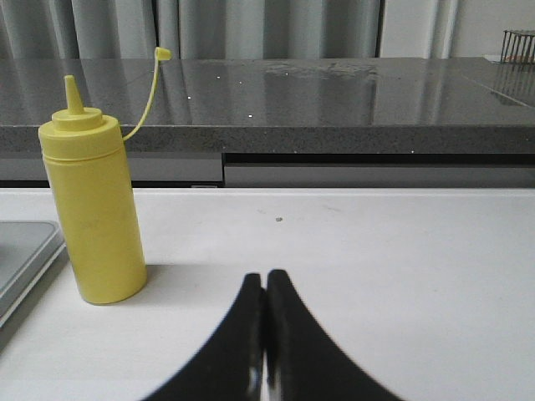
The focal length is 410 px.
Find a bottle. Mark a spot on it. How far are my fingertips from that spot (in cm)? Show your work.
Where the fingertips would meet: pixel (275, 303), depth ≈ 11.7 cm
Bottle: pixel (82, 144), depth ≈ 31.3 cm
Forward = object depth - fingertip depth = 31.3 - 11.7 = 19.6 cm
Right of the fingertips ≈ -14.1 cm
Down from the fingertips ≈ -6.7 cm
Total distance = √(forward² + right² + down²) = √(19.6² + (-14.1)² + (-6.7)²) = 25.1 cm
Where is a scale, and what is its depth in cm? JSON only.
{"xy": [30, 244], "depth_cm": 40.7}
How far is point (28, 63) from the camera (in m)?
1.05
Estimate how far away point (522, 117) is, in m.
0.57
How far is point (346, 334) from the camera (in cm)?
34.6
